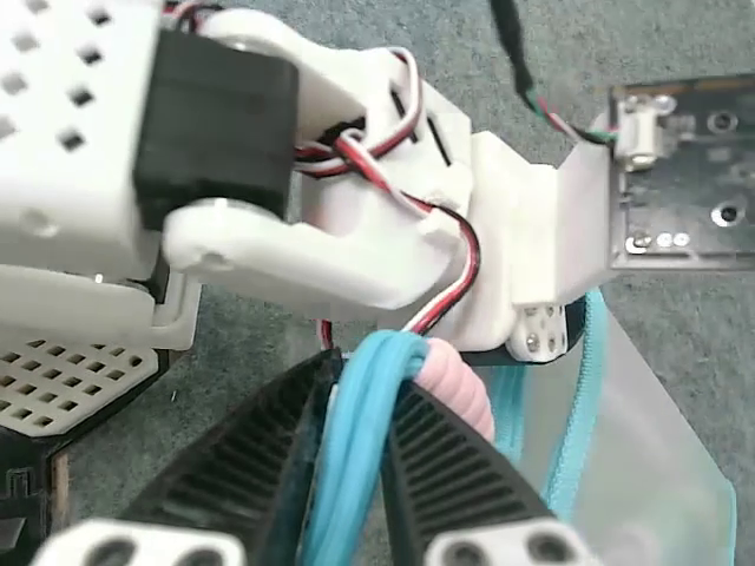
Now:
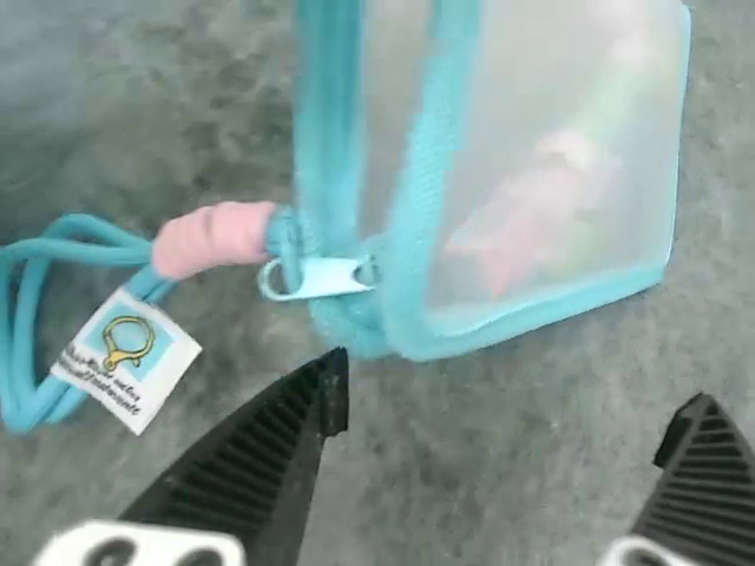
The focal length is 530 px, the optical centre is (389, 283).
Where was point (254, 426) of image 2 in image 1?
on the gripper
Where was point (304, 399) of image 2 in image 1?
on the gripper
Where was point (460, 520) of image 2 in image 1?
out of view
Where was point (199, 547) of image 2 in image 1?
on the gripper
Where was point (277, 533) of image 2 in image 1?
on the gripper
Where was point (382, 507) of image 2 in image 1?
out of view
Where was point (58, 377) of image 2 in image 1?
hidden
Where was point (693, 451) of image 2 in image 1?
on the gripper
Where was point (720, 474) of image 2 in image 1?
on the gripper
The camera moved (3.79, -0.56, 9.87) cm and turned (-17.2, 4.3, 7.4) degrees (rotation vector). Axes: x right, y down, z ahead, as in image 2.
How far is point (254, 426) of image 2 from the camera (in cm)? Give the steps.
Match in image 1: it moves with the camera, so can't triangulate
Depth: about 10.1 cm
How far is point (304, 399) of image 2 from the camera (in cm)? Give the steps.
Match in image 1: it moves with the camera, so can't triangulate
Depth: about 11.4 cm
